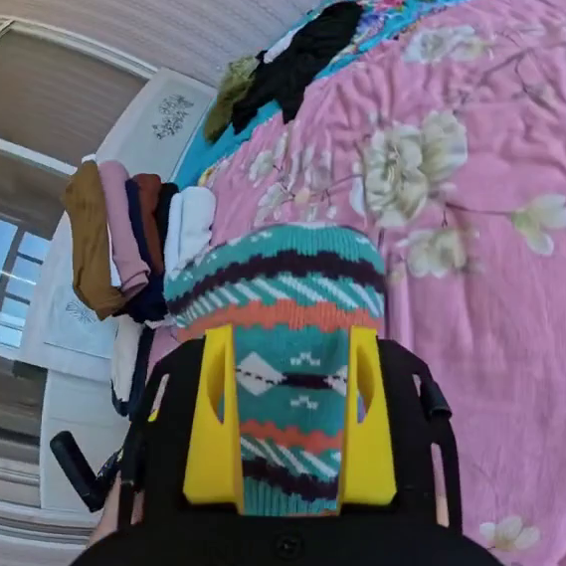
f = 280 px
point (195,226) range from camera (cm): 70.1
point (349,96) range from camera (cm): 46.2
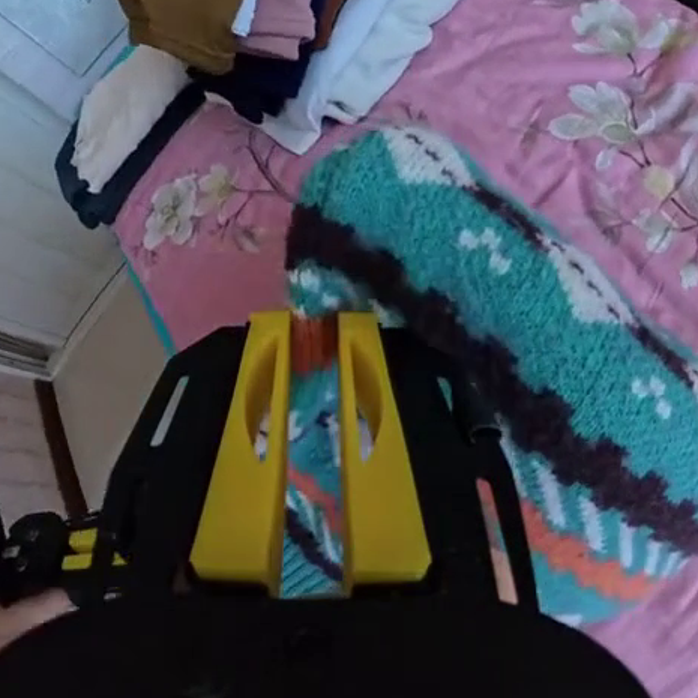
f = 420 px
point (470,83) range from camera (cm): 41.4
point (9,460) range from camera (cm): 121.6
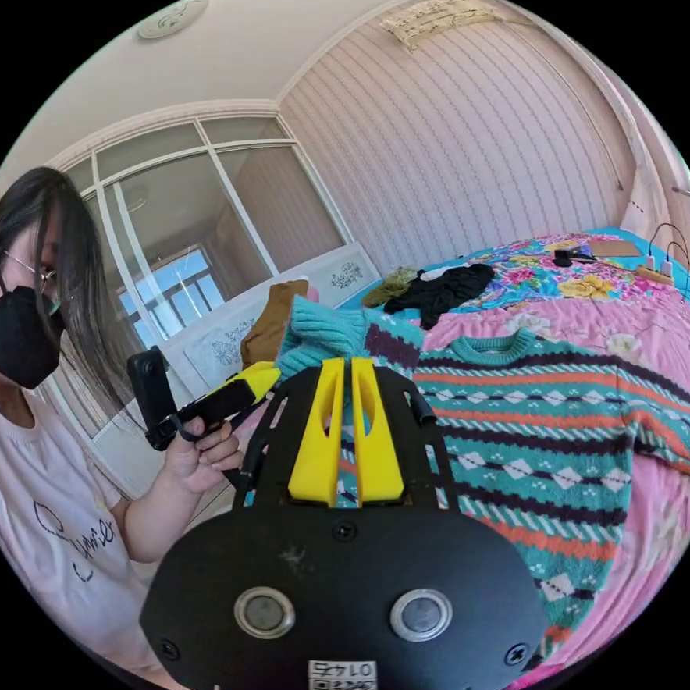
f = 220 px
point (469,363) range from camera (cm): 51.1
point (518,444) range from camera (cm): 27.0
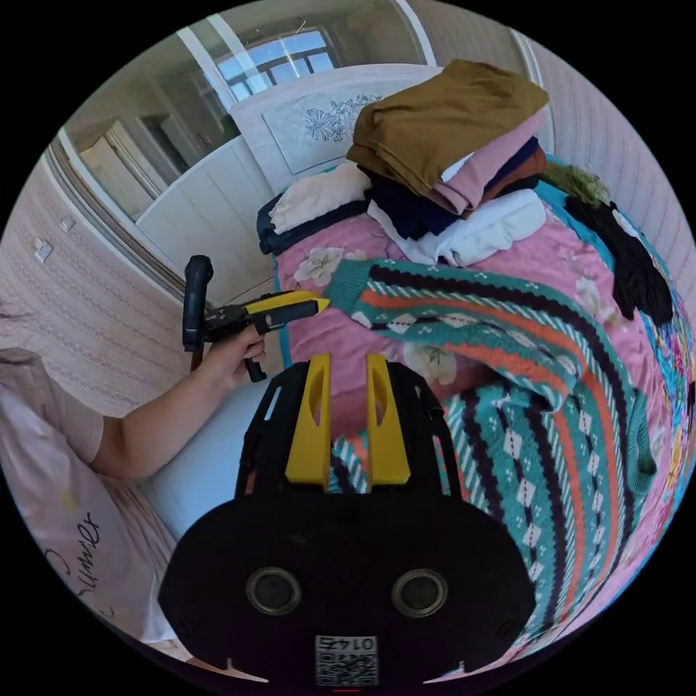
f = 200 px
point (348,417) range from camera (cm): 31.6
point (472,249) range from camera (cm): 32.2
